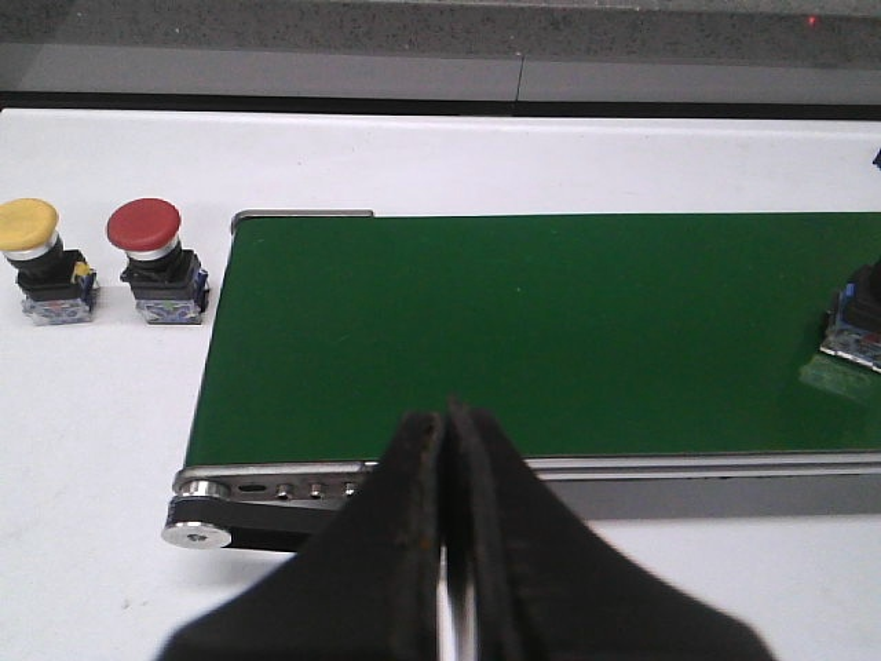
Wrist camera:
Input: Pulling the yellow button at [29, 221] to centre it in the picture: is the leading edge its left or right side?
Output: Right
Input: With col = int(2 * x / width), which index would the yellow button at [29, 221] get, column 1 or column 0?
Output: Column 0
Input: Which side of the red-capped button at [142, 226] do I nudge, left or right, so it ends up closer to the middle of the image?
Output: Left
